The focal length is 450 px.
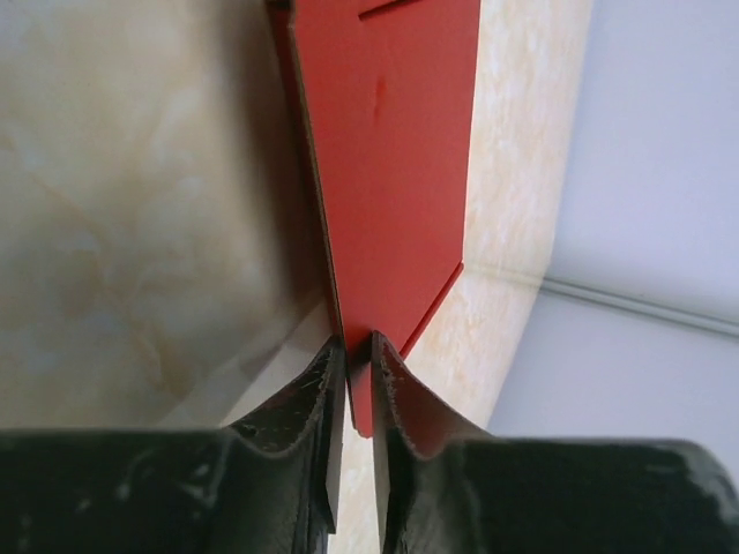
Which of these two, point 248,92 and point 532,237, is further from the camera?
point 532,237

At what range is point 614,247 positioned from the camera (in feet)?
2.513

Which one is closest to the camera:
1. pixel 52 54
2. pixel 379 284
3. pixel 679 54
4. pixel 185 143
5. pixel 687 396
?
pixel 52 54

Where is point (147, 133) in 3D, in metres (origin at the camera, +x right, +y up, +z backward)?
(-0.045, 0.030, -0.091)

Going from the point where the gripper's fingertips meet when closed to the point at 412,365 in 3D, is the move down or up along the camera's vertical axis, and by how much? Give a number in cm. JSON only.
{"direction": "down", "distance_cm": 3.2}

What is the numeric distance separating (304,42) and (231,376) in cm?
9.2

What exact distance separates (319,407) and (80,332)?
0.165 feet

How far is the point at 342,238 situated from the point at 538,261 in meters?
0.638

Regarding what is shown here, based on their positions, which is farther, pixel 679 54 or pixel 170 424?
pixel 679 54

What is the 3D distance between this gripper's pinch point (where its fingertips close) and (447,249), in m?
0.072

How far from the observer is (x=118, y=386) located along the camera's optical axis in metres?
0.100

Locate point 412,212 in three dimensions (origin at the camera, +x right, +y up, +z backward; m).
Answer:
(0.015, 0.024, -0.160)

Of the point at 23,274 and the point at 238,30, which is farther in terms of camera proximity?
the point at 238,30

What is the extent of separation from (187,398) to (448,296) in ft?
0.709

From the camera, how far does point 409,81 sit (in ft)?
0.439

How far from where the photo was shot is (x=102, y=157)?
0.277ft

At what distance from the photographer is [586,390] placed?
2.380 feet

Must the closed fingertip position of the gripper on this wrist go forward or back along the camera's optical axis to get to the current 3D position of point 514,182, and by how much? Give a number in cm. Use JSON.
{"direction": "forward", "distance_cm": 25.2}

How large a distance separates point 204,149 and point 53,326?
4.9 cm

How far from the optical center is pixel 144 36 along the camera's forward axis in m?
0.086

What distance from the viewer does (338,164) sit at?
0.114 metres

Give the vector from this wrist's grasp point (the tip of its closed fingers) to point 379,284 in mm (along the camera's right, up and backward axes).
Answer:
(7, 19, -1)

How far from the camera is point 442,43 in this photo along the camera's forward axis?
14.6 centimetres

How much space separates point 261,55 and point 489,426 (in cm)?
69.1

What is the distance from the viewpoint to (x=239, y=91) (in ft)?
0.358

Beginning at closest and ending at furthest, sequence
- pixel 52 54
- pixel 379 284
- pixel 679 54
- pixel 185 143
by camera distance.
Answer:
pixel 52 54 → pixel 185 143 → pixel 379 284 → pixel 679 54

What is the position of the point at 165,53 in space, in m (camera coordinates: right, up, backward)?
(-0.041, 0.046, -0.090)
